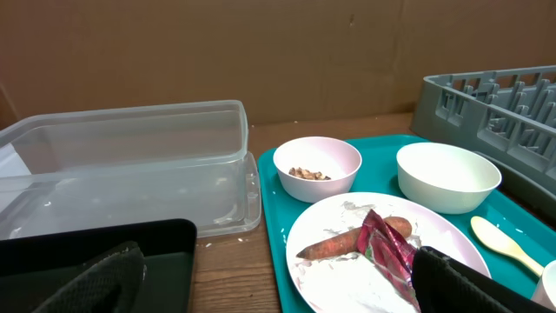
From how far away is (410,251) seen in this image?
0.247 m

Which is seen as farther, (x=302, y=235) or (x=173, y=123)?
(x=173, y=123)

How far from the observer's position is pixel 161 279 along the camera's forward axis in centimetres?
28.1

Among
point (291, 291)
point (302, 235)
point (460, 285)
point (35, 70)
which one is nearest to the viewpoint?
point (460, 285)

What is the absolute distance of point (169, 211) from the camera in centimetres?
30.8

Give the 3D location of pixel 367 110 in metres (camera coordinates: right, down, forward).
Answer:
(0.201, -0.105, 0.634)

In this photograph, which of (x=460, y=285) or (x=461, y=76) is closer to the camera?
(x=460, y=285)

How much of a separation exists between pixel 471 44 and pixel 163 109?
2.060ft

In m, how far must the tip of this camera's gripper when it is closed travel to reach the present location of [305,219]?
0.226

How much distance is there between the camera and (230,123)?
0.442m

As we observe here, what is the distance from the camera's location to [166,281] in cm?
27.9

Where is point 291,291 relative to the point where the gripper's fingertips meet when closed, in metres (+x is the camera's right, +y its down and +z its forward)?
(0.013, 0.090, 0.165)

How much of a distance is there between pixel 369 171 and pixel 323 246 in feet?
0.609

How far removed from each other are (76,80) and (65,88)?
2.8 centimetres

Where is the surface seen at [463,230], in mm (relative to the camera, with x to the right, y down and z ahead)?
(211, 84, 319)

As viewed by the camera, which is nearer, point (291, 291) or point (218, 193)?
point (291, 291)

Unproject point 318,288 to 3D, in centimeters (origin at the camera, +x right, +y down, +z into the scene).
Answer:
(3.7, 12.2, 26.2)

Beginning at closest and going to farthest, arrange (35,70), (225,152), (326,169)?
(326,169), (225,152), (35,70)

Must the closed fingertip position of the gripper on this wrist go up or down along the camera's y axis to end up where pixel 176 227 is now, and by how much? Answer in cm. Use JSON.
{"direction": "down", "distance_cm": 4.0}

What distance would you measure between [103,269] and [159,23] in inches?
20.85

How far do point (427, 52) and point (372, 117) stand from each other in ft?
0.570

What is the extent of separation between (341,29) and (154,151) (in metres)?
0.410

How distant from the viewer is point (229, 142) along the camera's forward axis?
1.509ft

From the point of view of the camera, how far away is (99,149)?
0.436 meters

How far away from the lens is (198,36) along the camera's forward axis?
51.8 centimetres

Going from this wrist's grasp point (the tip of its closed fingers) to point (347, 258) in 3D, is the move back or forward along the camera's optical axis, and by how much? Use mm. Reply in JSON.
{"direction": "forward", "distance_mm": 195}

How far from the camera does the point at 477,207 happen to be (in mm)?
355
